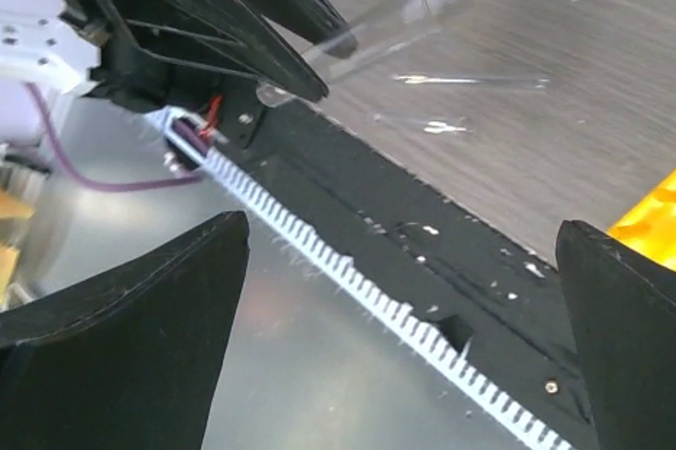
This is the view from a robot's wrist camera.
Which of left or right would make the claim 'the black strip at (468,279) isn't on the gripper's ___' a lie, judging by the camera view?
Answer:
right
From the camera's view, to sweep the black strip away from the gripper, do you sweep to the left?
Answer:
no
